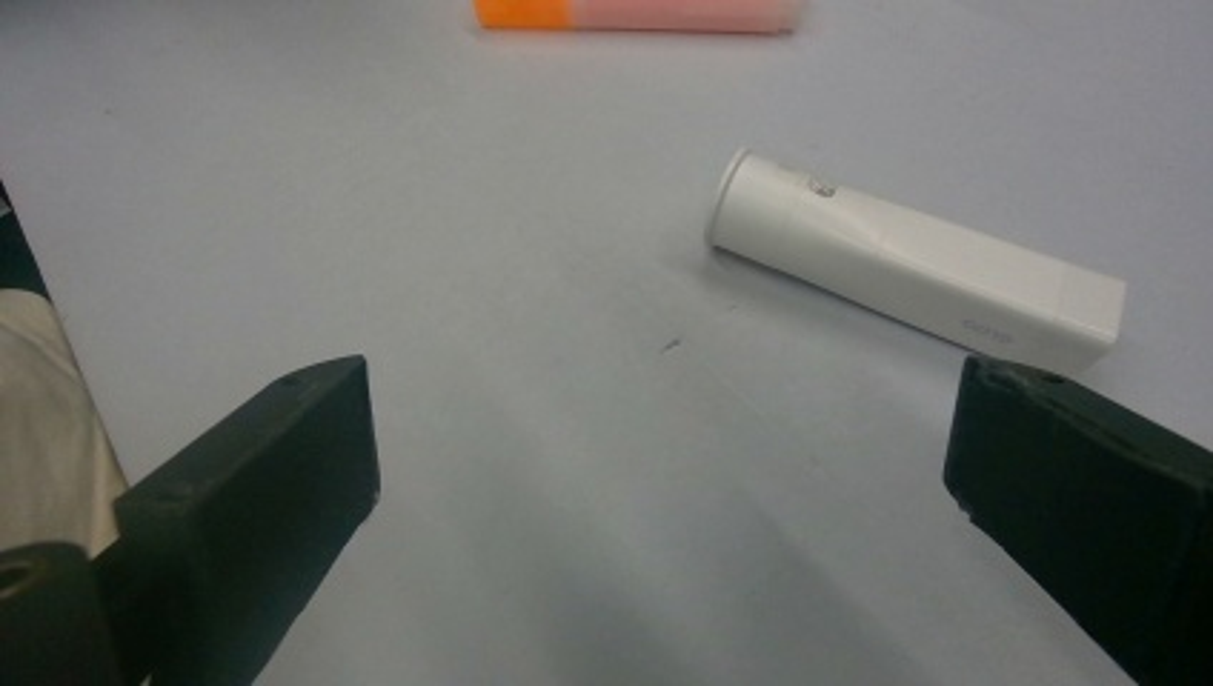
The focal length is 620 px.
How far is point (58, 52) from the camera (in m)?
0.24
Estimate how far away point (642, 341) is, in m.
0.15
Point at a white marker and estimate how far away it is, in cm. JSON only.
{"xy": [999, 298], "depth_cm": 13.1}
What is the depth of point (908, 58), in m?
0.20
